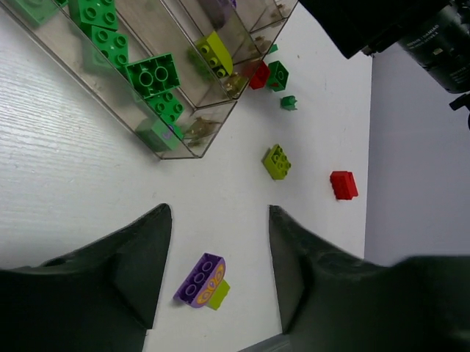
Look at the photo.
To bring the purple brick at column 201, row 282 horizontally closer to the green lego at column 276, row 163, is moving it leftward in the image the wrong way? yes
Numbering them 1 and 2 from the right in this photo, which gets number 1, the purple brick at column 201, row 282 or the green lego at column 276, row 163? the green lego
